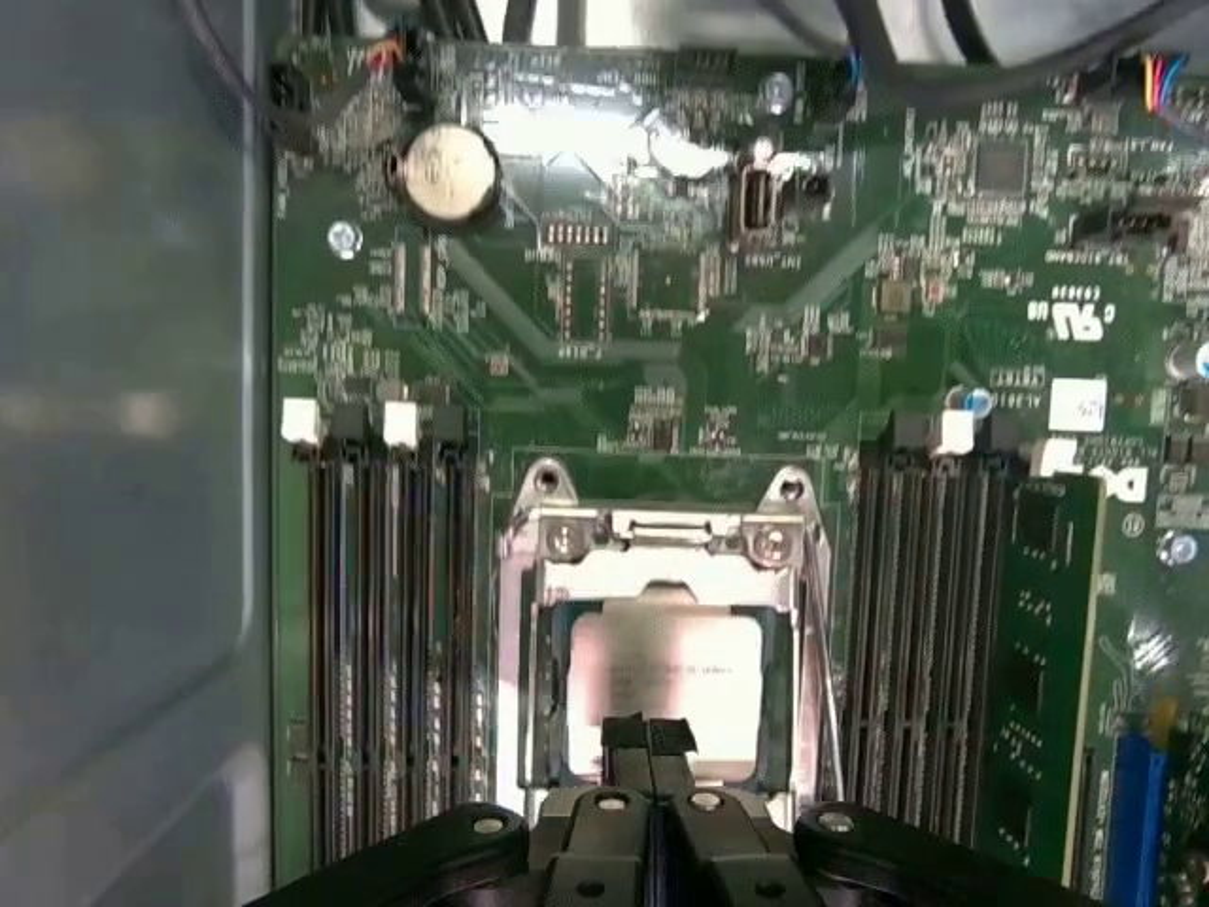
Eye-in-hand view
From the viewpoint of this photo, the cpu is 6.7in away.
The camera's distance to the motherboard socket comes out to 6.6in.
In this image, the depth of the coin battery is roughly 6.4in.
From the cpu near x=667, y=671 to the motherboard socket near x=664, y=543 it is 1.1in.
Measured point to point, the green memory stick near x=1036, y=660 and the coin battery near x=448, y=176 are 6.4in apart.
